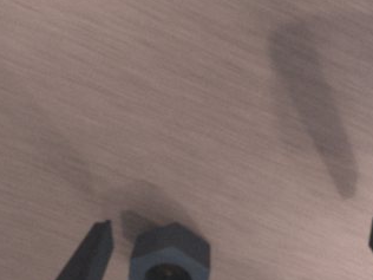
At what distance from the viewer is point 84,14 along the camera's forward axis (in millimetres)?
106

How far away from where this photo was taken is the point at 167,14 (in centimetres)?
10.4

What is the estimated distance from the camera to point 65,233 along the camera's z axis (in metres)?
0.13

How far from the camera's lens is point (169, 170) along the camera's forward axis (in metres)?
0.12

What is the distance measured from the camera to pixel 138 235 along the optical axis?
0.13 meters

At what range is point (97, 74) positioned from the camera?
11.2 centimetres

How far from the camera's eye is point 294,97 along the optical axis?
11.0 centimetres

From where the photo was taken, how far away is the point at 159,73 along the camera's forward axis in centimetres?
11.0

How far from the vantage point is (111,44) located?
10.8 centimetres
